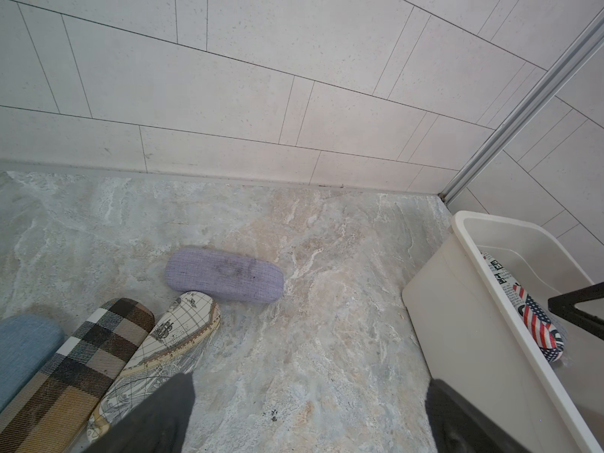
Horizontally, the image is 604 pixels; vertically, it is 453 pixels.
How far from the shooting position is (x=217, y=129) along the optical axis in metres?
0.47

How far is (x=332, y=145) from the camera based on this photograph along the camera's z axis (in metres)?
0.54

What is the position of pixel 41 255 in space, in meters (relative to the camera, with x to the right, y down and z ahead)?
(-0.323, 0.034, 0.328)

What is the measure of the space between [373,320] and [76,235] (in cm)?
44.4

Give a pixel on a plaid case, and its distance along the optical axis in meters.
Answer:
(74, 364), 0.241 meters

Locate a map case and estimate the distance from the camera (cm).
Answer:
(164, 353), 26.7 cm

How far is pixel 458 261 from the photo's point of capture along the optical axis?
0.34 meters

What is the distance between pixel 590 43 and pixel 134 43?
80.2cm

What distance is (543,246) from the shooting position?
42.0 cm

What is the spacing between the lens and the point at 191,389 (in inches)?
3.60

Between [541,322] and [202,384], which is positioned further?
[541,322]

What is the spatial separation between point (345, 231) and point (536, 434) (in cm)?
36.5

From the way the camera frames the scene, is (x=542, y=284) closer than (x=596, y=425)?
No

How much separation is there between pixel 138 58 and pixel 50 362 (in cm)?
36.4

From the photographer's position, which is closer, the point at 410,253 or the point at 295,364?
the point at 295,364

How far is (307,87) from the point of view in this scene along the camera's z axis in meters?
0.45

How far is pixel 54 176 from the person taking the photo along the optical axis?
0.41 m

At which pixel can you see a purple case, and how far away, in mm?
[223,276], 344 mm

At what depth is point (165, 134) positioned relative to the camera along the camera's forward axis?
45.2 centimetres

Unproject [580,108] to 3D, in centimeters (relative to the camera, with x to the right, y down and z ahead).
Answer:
(57.3, -22.5, 50.3)
